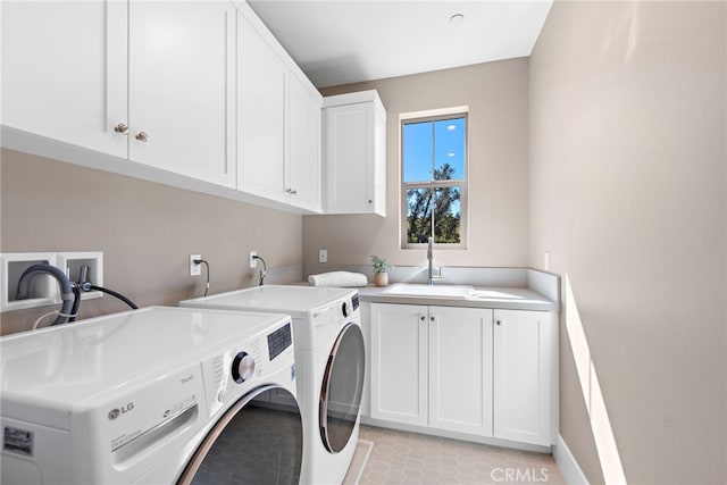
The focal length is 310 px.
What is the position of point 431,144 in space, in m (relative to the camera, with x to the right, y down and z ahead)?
(0.57, -0.82, 2.56)

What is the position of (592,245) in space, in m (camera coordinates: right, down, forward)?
(0.97, 0.01, 1.29)

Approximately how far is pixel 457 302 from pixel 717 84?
1.33m

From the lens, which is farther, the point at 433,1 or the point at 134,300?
the point at 433,1

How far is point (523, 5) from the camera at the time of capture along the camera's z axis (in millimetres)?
1756

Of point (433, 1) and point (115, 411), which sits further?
point (433, 1)

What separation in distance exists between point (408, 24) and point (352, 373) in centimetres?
204

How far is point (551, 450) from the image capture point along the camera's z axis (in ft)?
5.65

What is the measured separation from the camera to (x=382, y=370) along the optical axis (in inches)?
75.2

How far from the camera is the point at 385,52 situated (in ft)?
7.13

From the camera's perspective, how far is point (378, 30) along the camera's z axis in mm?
1925

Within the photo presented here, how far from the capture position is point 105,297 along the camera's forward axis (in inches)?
43.9

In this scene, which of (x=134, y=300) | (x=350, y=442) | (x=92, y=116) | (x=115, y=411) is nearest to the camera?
(x=115, y=411)

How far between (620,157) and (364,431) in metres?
1.96

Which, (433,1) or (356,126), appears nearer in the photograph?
(433,1)

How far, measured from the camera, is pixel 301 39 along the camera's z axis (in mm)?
2004

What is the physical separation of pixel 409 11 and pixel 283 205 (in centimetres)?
137

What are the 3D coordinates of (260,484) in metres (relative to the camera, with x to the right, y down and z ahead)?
(-0.26, 0.61, 0.78)

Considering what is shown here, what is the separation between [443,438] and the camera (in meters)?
1.87

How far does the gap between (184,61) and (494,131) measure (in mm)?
2062

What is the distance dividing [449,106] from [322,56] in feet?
3.39

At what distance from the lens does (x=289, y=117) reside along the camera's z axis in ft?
5.96

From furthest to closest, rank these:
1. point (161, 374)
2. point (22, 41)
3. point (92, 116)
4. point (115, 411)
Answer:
1. point (92, 116)
2. point (22, 41)
3. point (161, 374)
4. point (115, 411)
